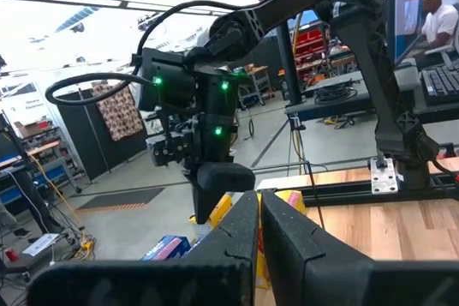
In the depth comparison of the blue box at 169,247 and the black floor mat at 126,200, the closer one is the blue box.
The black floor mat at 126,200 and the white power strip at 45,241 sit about 1.07 m from each other.
